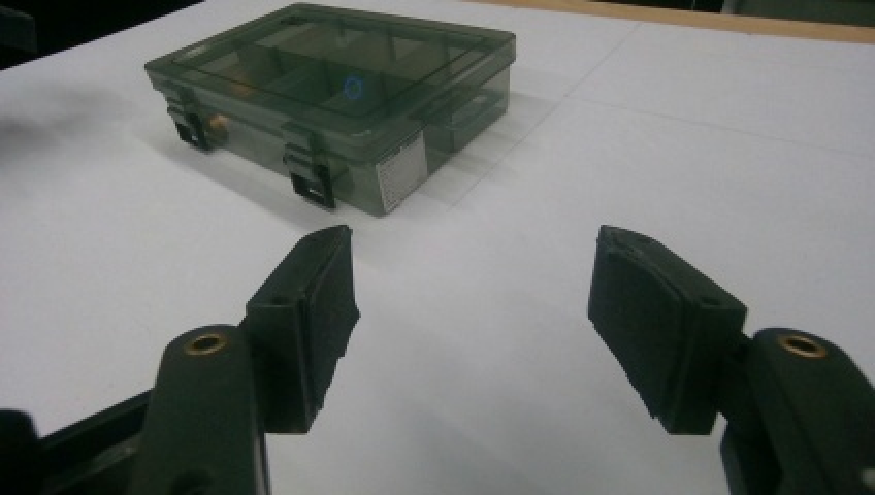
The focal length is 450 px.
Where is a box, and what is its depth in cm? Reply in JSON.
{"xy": [413, 95], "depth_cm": 21.5}
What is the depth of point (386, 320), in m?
0.178
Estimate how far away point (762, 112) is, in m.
0.263
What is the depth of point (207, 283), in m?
0.202
